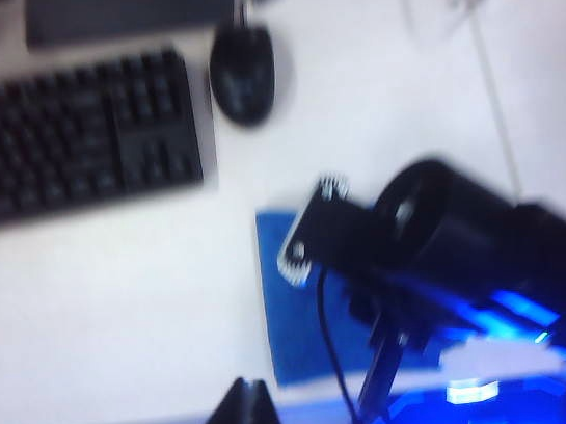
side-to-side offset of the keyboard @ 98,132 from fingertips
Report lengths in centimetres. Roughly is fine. Should be 18 centimetres left.
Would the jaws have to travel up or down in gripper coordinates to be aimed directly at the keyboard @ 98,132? It's down.
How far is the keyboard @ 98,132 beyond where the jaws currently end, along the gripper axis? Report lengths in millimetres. 345 millimetres more.
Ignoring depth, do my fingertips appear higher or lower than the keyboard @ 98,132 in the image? In the image, the fingertips appear lower than the keyboard @ 98,132.
